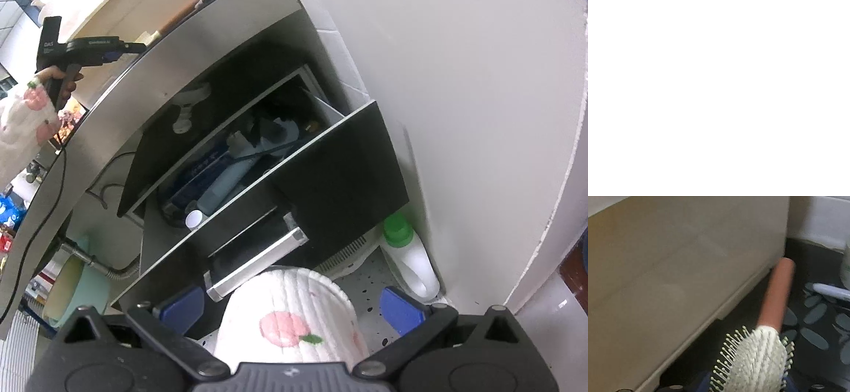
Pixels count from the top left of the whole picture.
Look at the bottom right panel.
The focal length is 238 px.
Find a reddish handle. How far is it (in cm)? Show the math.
Pixel: (778, 294)
Edge pixels: (766, 290), (788, 296)
Size in the image = sqrt((788 - 766)^2 + (296 - 290)^2) = 23 px
Real size ≈ 2.3 cm
Distance = focal length * real size / size in the image = 238 * 2.3 / 23 = 23.8 cm
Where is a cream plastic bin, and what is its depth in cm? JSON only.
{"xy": [637, 265], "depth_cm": 12.2}
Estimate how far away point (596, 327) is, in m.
0.115
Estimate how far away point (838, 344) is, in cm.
20.6
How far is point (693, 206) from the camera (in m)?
0.135
